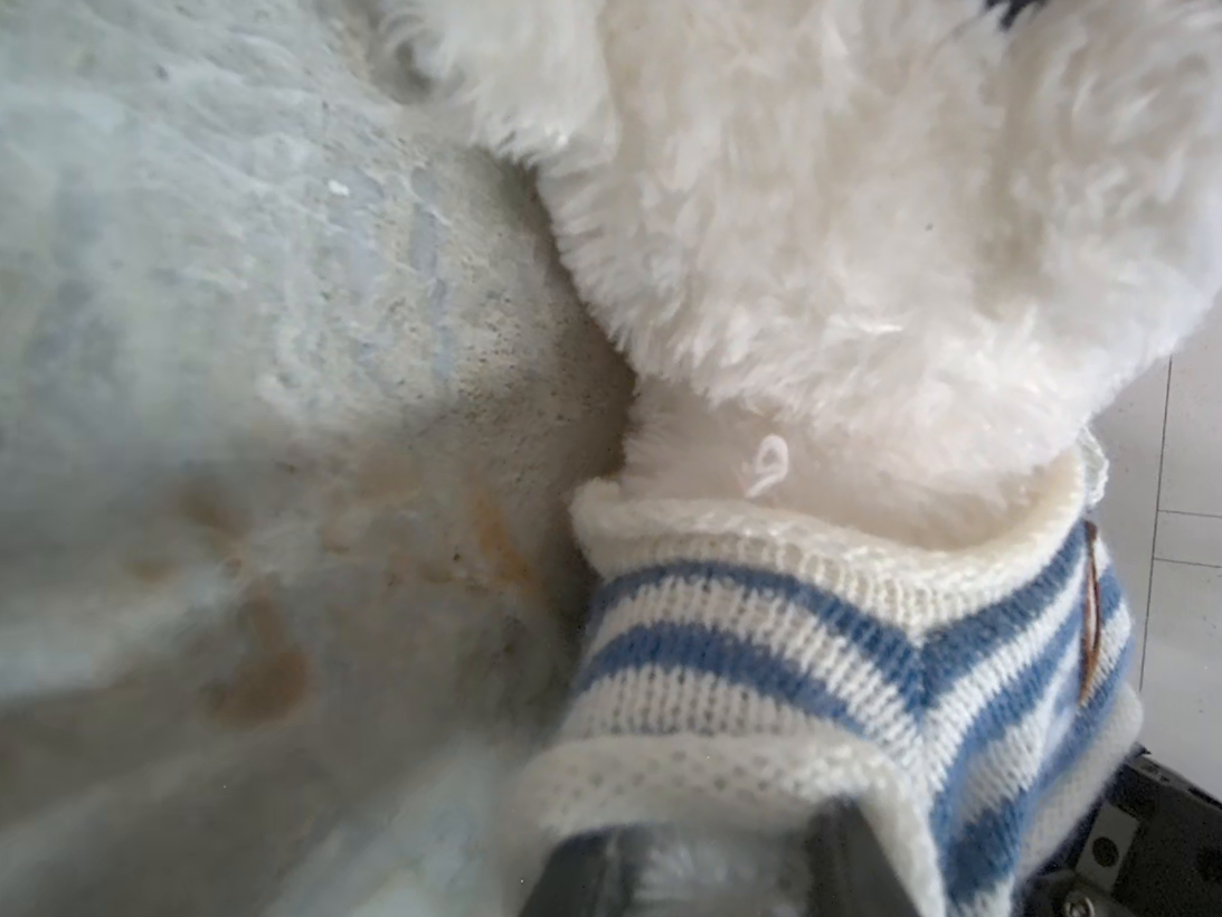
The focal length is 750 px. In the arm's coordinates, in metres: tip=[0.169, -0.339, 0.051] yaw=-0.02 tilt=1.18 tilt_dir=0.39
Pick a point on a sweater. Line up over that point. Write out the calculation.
Sweater: pixel (806, 661)
Going straight down, the gripper lands at: (431, 756)
Offset right in the picture: about 0.001 m
Offset up in the picture: about 0.023 m
Picture right, in the arm's axes = (cos(yaw), sin(yaw)) = (cos(-0.02), sin(-0.02)) = (1.000, -0.020)
Picture up, in the arm's axes = (-sin(yaw), cos(yaw)) = (0.020, 1.000)
Move = offset right * picture right + offset up * picture up = 0.001 * (1.000, -0.020) + 0.023 * (0.020, 1.000) = (0.001, 0.023) m
New position = tip + move = (0.169, -0.339) + (0.001, 0.023) = (0.170, -0.316) m
Distance to move = sqrt(0.001^2 + 0.023^2) = 0.023 m
Lined up already (within 0.02 m)? 0.023 >= 0.02, so no
